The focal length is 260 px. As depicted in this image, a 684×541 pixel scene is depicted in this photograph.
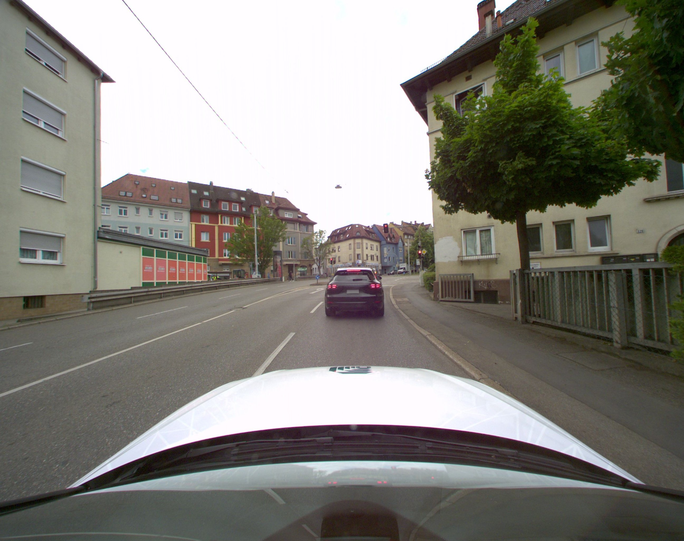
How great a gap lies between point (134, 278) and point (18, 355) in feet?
41.1

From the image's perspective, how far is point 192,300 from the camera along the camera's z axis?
1463 cm

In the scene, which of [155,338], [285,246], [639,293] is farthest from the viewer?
[285,246]

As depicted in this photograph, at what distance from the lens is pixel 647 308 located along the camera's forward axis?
3.40 metres

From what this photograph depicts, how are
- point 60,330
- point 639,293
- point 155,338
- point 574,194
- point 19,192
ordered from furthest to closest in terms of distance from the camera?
point 19,192, point 60,330, point 155,338, point 574,194, point 639,293

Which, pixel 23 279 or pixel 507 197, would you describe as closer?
pixel 507 197

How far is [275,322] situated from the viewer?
25.3 ft

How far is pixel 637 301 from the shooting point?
354 cm

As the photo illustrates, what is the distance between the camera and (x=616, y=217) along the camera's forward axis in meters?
8.07

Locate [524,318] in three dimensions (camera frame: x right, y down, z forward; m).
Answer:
(3.95, 1.08, 5.68)

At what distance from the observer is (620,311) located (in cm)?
376

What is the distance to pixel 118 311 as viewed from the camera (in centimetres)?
1148

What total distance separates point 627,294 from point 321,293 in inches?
562

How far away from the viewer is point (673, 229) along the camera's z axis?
289 inches

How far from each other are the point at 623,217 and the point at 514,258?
3.07 m

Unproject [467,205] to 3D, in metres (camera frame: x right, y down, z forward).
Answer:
(3.00, -1.56, 6.36)

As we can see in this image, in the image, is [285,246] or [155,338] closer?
[155,338]

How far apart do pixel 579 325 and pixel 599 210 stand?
21.0 feet

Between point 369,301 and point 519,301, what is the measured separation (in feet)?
12.6

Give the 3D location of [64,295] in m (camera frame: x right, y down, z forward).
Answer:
(-13.06, 1.19, 11.82)

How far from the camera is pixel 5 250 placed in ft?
32.1

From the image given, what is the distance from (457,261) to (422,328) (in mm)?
5471

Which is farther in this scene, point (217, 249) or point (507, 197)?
point (217, 249)
